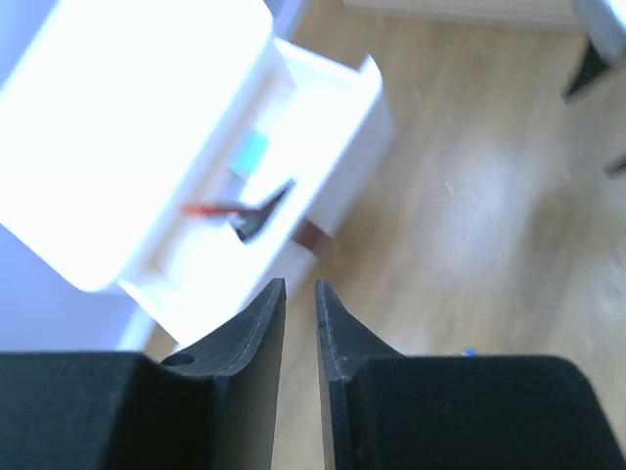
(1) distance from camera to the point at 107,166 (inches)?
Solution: Roughly 13.3 inches
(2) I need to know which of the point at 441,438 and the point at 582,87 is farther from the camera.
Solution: The point at 582,87
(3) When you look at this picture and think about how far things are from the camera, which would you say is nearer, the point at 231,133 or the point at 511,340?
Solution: The point at 231,133
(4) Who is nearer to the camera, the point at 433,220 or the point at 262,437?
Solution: The point at 262,437
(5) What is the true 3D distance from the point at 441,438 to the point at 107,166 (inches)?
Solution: Roughly 14.7 inches
